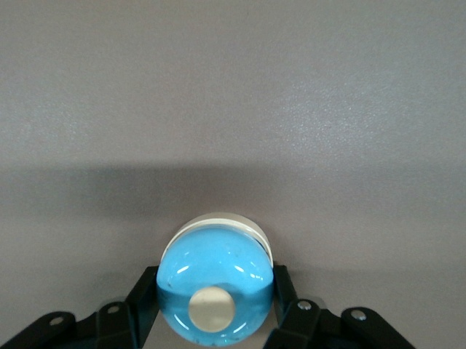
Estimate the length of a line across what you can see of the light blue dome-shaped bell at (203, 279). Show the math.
Physical size ≈ 5.3 cm
Edges: (156, 279), (272, 279)
Size in pixels = 272 - 156 = 116 px
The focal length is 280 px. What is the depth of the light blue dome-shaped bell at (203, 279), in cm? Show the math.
Distance from the camera = focal length * physical size / size in pixels = 280 * 5.3 / 116 = 12.8 cm
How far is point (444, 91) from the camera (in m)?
0.15
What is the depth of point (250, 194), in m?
0.15
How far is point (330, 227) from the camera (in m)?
0.15
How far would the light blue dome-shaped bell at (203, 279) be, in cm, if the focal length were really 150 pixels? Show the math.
Distance from the camera = focal length * physical size / size in pixels = 150 * 5.3 / 116 = 6.9 cm
